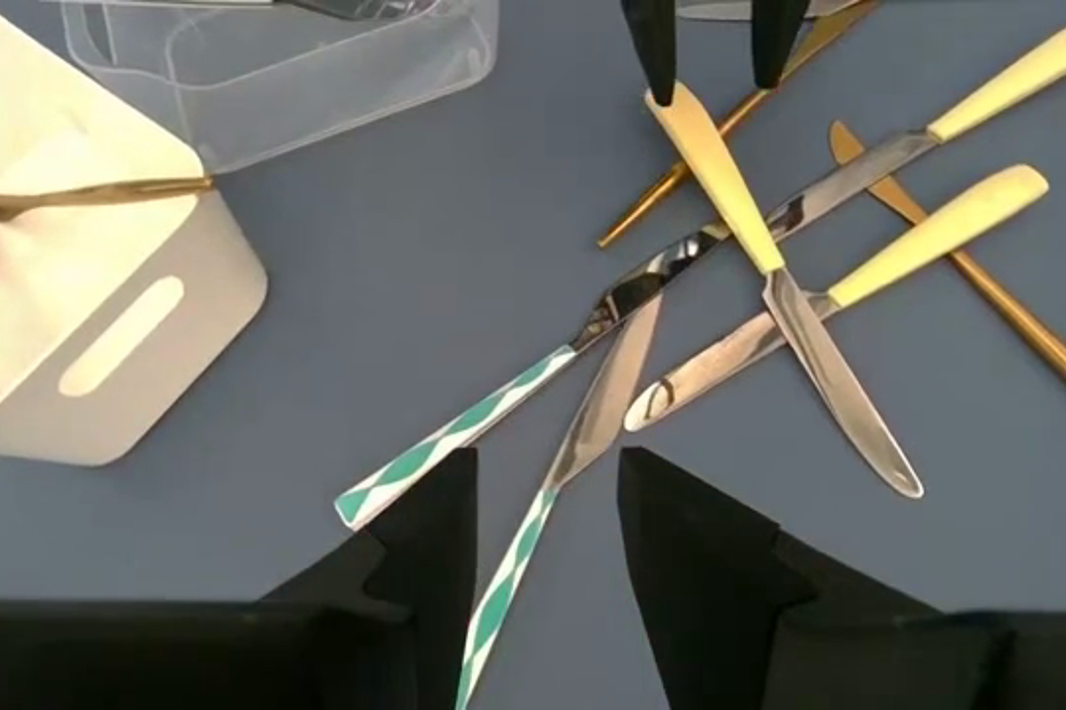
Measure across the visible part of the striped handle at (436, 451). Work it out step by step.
Actual span ≈ 12.1 cm
Opposite edges: (341, 518), (576, 354)
Span in the image = sqrt((576 - 341)^2 + (518 - 354)^2) = 287 px
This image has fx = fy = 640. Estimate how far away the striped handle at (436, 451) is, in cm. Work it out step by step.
Depth = focal length * actual span / span in the image = 640 * 12.1 / 287 = 27.0 cm
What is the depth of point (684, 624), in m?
0.08
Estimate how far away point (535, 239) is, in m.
0.31
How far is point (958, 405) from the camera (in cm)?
26.1
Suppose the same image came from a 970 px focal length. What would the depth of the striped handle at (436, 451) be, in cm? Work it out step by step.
Depth = focal length * actual span / span in the image = 970 * 12.1 / 287 = 40.9 cm
